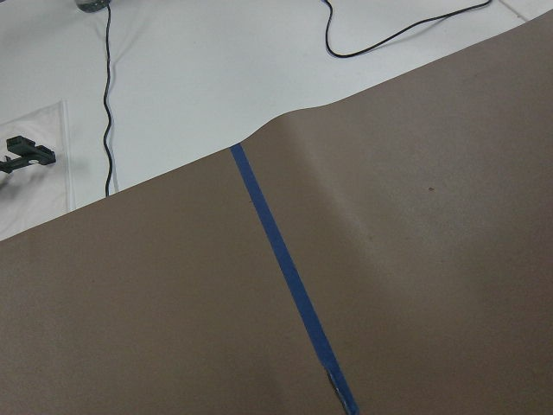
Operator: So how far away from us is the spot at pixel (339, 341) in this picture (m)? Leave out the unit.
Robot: 0.257
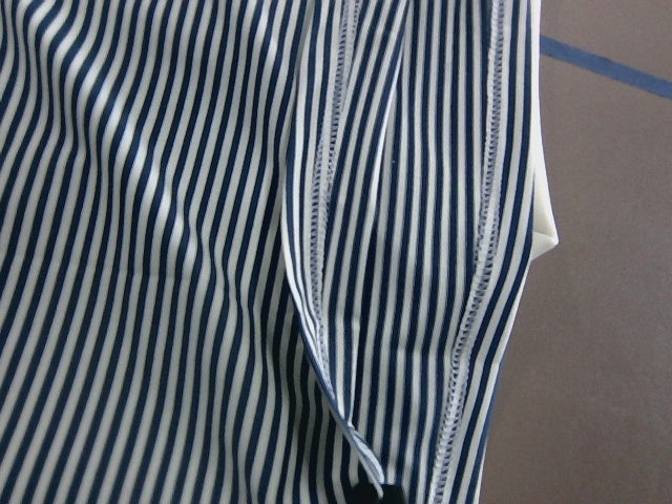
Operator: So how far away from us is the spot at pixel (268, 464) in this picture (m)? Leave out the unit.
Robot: 0.169
